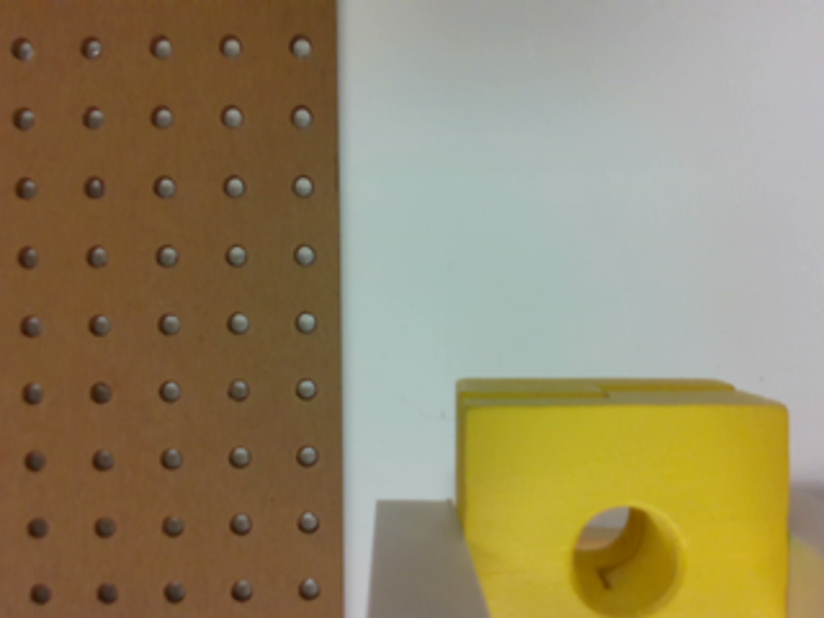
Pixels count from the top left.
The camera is 29.7 centimetres above the table.
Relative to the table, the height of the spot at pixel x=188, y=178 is 0.0 centimetres.
